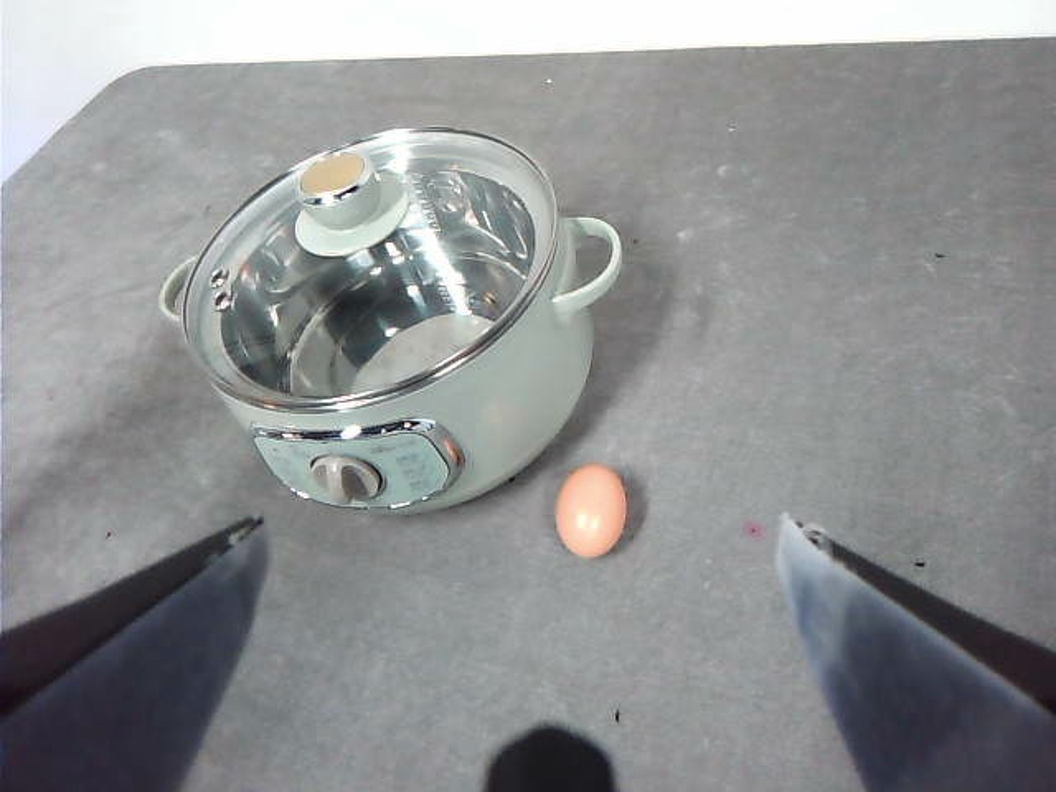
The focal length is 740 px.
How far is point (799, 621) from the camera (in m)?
0.126
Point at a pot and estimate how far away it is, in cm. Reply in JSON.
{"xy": [411, 396], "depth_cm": 39.1}
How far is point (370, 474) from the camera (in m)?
0.420
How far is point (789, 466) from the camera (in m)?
0.462
